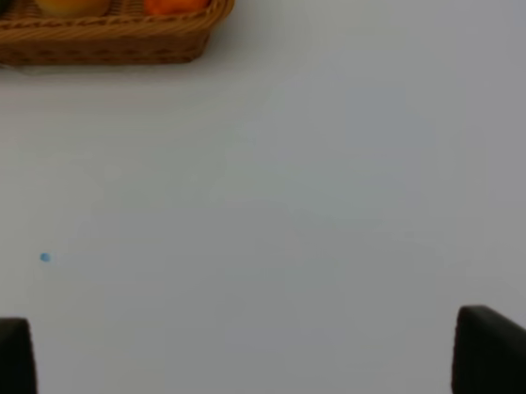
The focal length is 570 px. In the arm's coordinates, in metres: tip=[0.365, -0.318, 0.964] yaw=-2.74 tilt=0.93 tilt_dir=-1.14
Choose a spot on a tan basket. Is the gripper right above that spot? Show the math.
Tan basket: pixel (127, 37)
Spot straight below the gripper: below the picture
Error right in the picture ≈ -0.082 m
Error up in the picture ≈ 0.290 m
Picture right, in the arm's axes = (cos(yaw), sin(yaw)) = (cos(-2.74), sin(-2.74)) = (-0.920, -0.391)
Picture up, in the arm's axes = (-sin(yaw), cos(yaw)) = (0.391, -0.920)
Move = error right × picture right + error up × picture up = -0.082 × (-0.920, -0.391) + 0.290 × (0.391, -0.920) = (0.189, -0.235) m
Target = tip + move = (0.365, -0.318) + (0.189, -0.235) = (0.554, -0.553) m
Distance to move = √(0.189² + (-0.235)²) = 0.302 m
Lined up (within 0.02 m)? 0.302 ≥ 0.02, so no
